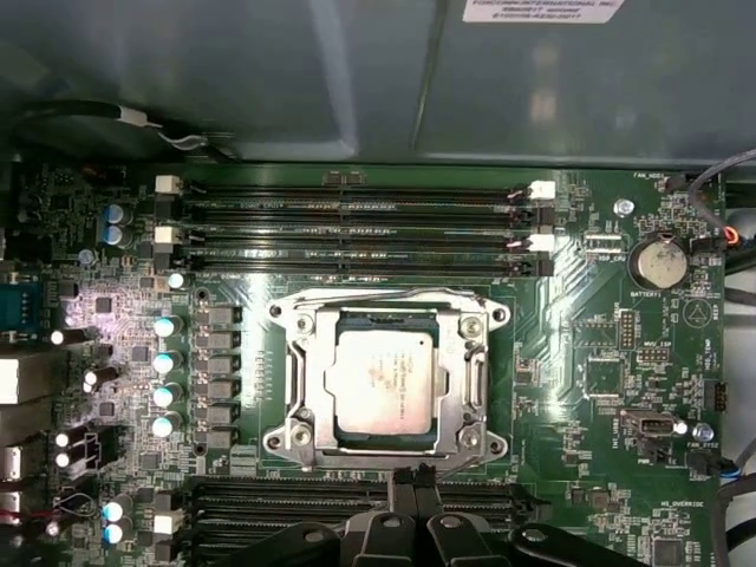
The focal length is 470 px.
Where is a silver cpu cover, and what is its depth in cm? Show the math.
Location: (397, 378)
Edges: (288, 377), (487, 379)
Size in pixels = √((487 − 288)² + (379 − 377)²) = 199 px
Actual size ≈ 8.2 cm
Distance = focal length × actual size / size in pixels = 470 × 8.2 / 199 = 19.4 cm
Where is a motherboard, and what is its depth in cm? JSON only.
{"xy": [274, 336], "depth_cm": 19.8}
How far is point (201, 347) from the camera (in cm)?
19.9
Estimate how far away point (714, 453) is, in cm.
19.5
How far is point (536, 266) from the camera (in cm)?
18.1
